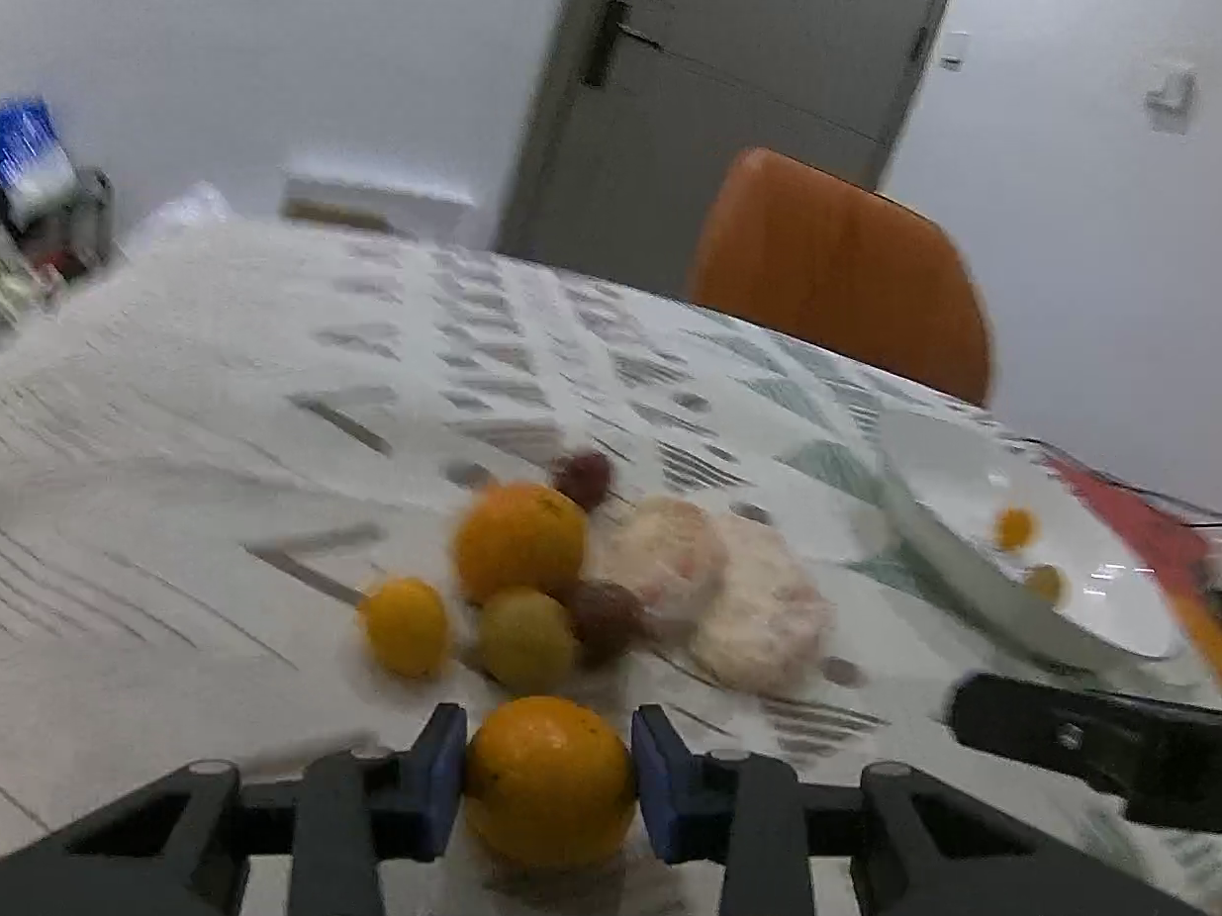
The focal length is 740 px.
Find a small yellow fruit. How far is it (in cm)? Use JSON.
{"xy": [406, 625], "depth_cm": 18.6}
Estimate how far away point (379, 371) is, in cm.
31.7
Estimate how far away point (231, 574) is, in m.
0.199
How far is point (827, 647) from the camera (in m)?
0.253
